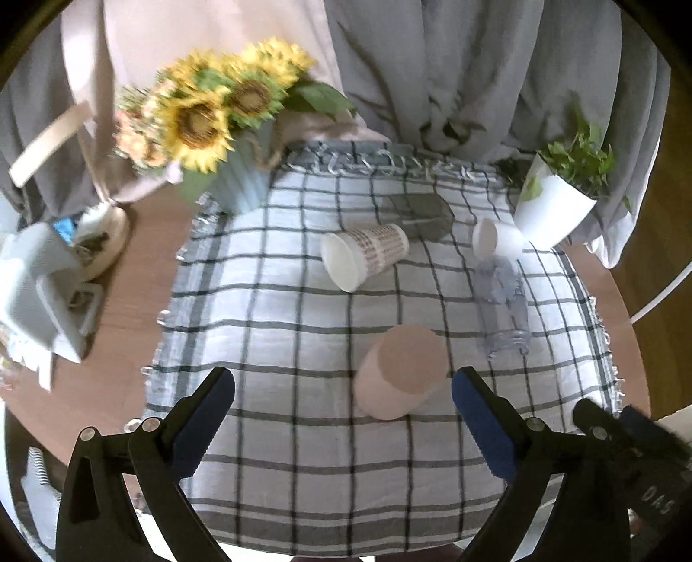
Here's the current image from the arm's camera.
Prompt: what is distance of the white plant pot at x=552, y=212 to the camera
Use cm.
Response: 33.0 centimetres.

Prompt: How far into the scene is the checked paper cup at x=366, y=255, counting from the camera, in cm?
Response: 29.3 centimetres or so.

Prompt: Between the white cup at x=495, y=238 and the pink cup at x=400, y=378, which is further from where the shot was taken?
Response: That would be the white cup.

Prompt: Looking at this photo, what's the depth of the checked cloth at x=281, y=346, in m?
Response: Approximately 0.292 metres.

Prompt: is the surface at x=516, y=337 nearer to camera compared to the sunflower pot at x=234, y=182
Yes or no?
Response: Yes

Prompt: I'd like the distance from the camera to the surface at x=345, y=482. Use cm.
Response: About 21.8 centimetres.

